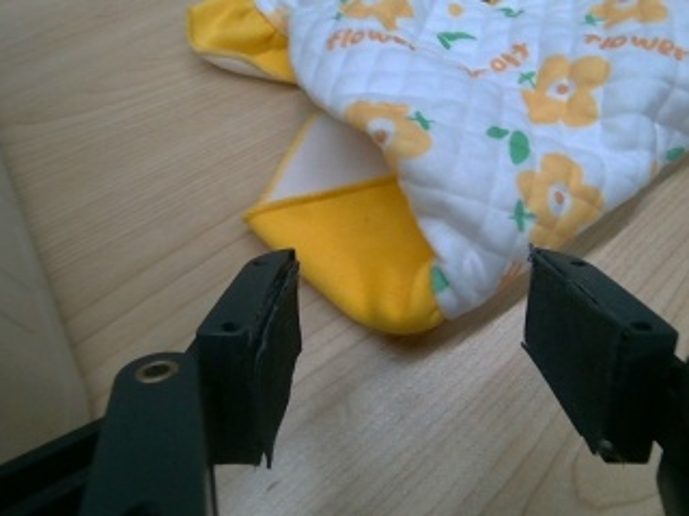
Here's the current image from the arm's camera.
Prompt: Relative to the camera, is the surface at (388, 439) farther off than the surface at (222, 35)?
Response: no

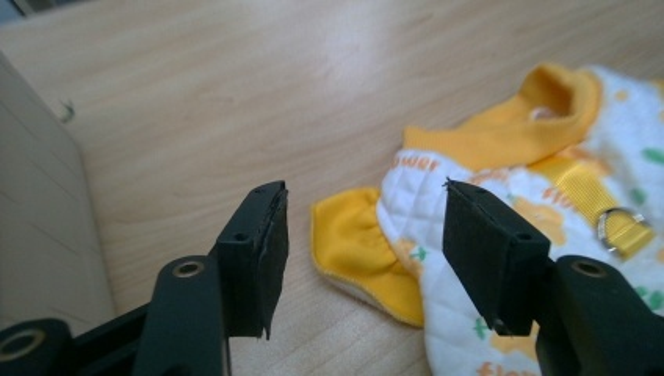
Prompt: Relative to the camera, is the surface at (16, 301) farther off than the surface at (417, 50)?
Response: no

